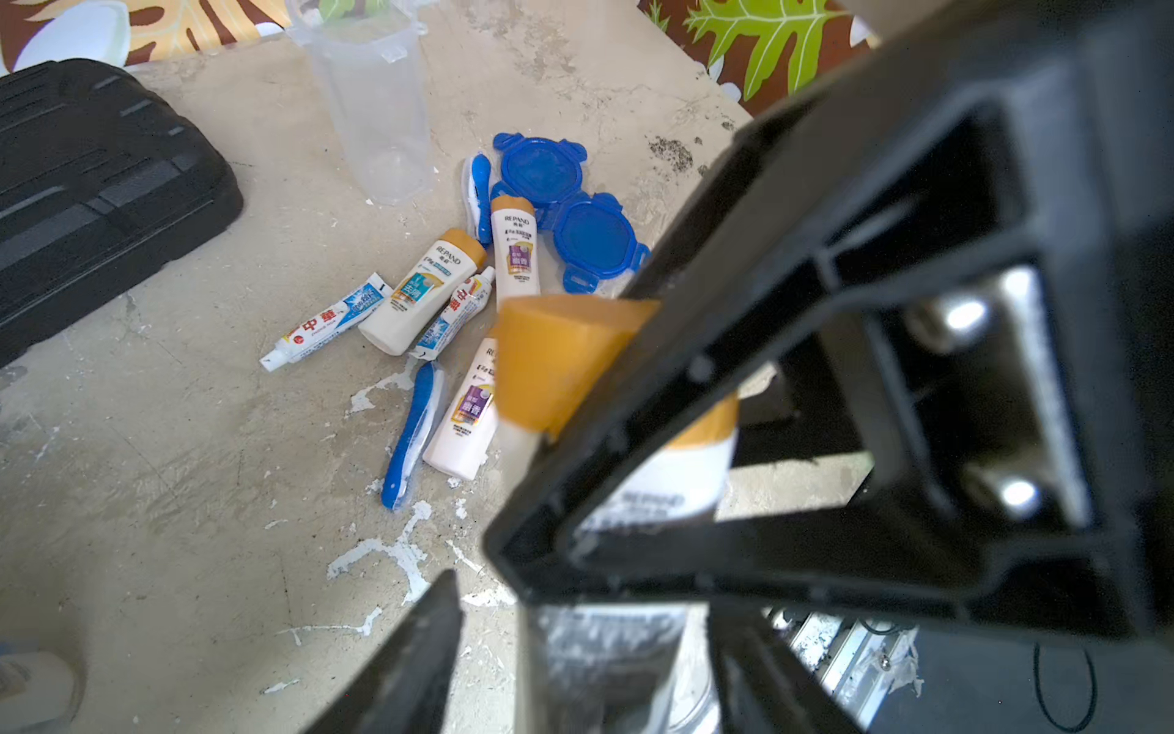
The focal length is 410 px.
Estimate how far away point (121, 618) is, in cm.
24.1
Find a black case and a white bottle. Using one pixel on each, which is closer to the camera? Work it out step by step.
Black case: pixel (120, 192), depth ≈ 27.2 cm
White bottle: pixel (454, 255), depth ≈ 35.2 cm
Comparison: 27.2 < 35.2
Answer: black case
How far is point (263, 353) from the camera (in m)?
0.313
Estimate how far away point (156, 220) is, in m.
0.292
